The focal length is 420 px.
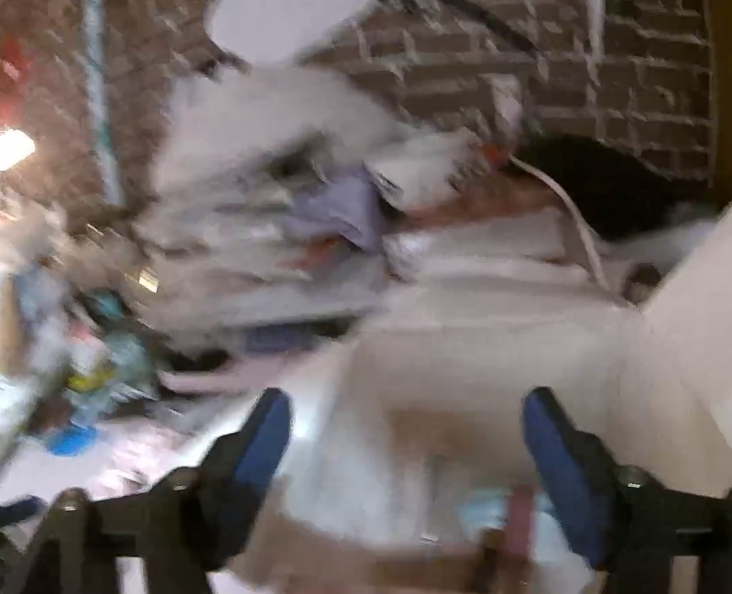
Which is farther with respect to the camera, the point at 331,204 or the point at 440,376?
the point at 331,204

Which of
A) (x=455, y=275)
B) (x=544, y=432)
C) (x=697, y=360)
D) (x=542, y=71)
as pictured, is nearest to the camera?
(x=544, y=432)

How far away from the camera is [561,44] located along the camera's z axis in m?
0.513

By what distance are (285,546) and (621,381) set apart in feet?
0.605

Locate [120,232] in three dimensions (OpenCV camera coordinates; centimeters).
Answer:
(-45.2, -11.2, 66.5)

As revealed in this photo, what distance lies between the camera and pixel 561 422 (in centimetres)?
9.2

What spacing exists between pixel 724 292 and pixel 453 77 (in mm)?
579

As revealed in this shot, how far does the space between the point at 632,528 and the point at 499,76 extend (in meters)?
0.660

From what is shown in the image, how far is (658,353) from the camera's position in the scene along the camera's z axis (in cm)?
15.5

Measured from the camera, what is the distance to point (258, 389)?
0.404 m

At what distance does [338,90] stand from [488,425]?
473 mm

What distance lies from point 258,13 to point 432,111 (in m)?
0.368

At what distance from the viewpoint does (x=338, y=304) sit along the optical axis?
394mm

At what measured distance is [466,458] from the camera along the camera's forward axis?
0.240 metres

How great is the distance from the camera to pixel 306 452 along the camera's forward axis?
160 mm

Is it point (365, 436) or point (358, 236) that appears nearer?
point (365, 436)

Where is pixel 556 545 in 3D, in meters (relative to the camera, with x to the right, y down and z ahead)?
(0.116, 0.160, 0.211)

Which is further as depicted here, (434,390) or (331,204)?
(331,204)

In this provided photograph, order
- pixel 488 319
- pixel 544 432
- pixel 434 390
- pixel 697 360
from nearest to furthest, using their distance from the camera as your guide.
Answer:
pixel 544 432 → pixel 697 360 → pixel 488 319 → pixel 434 390

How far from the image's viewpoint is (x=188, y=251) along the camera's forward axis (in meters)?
0.511

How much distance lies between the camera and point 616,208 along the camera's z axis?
40.6 centimetres

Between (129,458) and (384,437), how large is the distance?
24.5 centimetres

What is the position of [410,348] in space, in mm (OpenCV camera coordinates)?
(24, 27, 222)
